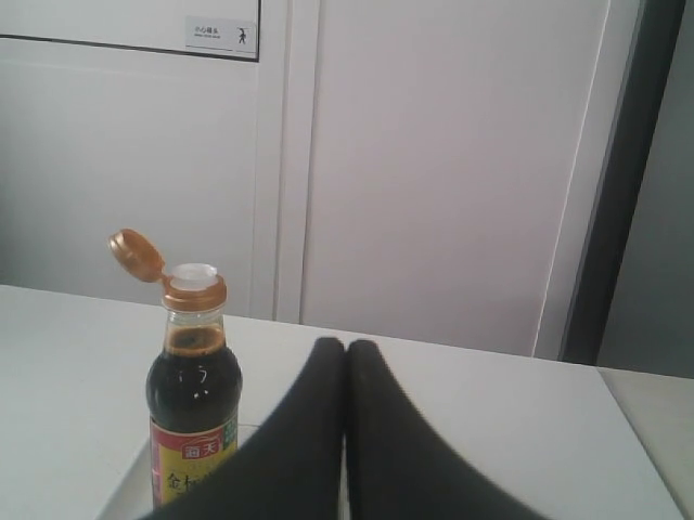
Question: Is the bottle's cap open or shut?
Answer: open

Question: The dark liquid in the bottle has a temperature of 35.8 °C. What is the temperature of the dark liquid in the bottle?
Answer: 35.8 °C

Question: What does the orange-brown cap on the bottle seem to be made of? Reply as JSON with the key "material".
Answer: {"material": "plastic"}

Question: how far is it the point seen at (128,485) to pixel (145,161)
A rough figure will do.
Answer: approximately 93 cm

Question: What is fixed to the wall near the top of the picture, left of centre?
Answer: a small sign

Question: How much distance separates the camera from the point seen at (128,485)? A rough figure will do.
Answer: approximately 48 cm

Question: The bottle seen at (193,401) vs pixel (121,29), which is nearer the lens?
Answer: the bottle seen at (193,401)

